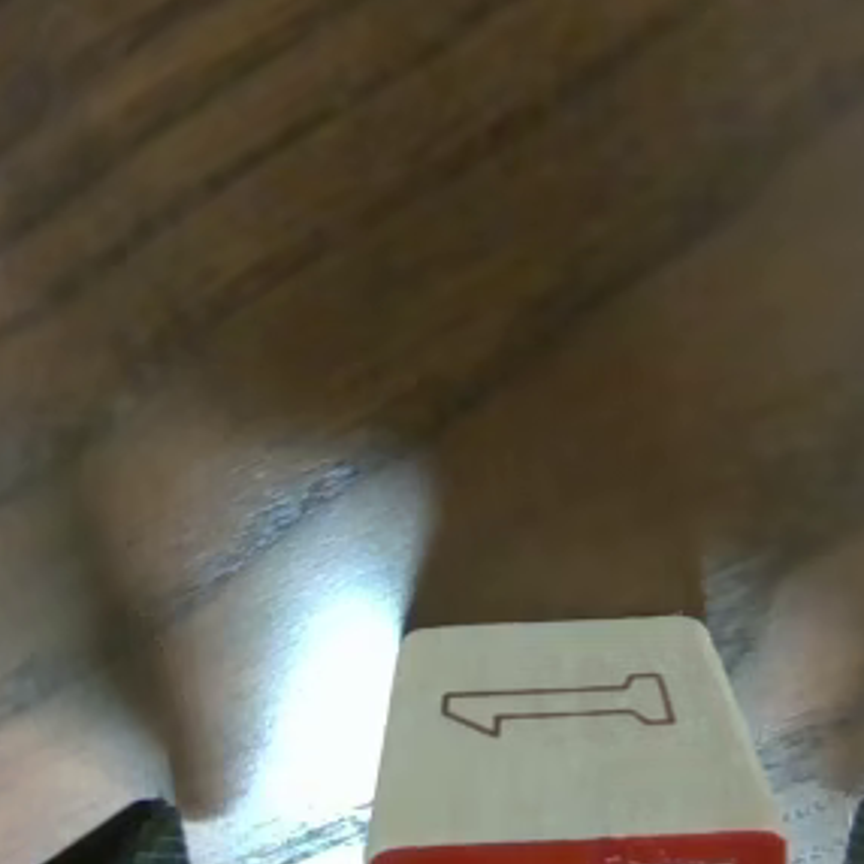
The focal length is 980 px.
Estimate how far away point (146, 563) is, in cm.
9.3
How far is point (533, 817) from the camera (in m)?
0.068
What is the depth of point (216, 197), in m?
0.080
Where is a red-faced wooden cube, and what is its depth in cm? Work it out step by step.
Pixel: (578, 853)
Endpoints: (370, 841), (783, 841)
Apparent size = 783 - 370 = 413 px
Real size: about 2.8 cm
Distance from the camera = focal length * real size / apparent size = 980 * 2.8 / 413 = 6.6 cm
